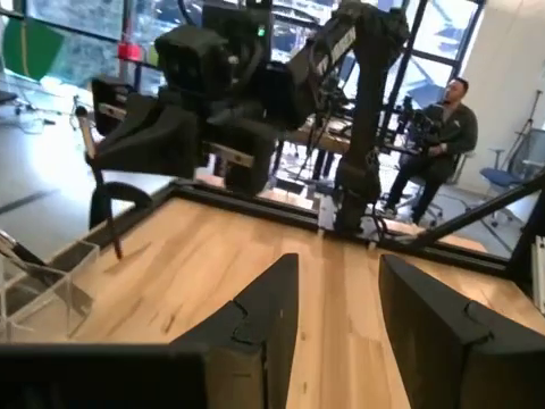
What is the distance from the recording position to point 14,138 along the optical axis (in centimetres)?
332.9

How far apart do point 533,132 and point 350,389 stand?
404.7 cm

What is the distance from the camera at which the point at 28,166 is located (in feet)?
9.349

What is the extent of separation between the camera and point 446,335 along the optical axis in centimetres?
6.3

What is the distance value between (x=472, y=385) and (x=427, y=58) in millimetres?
4634

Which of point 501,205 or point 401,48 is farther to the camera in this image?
point 501,205

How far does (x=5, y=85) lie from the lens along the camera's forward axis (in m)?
3.961

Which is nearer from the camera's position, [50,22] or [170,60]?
[170,60]

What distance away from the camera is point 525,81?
3.456 m

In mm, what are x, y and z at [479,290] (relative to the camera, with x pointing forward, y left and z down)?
(643, -384, 159)

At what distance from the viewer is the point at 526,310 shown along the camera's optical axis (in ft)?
1.984

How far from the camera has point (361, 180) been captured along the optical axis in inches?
27.19

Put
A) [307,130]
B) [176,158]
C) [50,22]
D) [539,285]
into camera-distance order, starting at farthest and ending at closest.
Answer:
[50,22]
[307,130]
[539,285]
[176,158]

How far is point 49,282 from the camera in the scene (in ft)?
1.225

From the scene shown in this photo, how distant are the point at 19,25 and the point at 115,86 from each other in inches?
181.17

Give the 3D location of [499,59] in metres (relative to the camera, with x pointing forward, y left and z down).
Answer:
(3.529, -2.309, -1.479)

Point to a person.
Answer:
[439, 123]

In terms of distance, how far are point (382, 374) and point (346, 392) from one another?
58 millimetres
